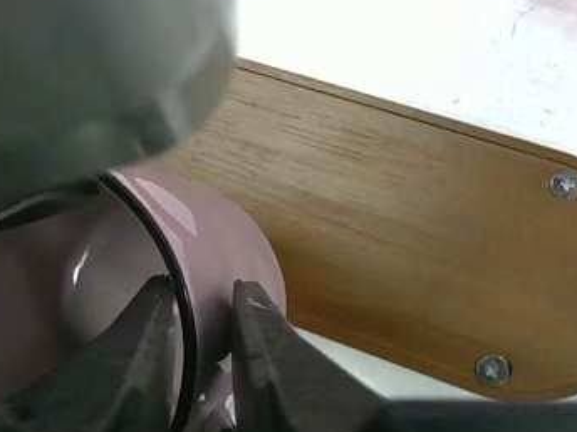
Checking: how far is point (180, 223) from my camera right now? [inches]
Close to 5.6 in.

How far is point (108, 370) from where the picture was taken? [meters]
It's roughly 0.089 m from the lens.

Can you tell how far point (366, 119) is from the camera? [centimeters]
It's about 27.6 cm away.

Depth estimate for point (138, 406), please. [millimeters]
77 mm or so.

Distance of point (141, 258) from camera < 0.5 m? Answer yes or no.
yes

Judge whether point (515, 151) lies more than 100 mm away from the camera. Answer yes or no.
yes

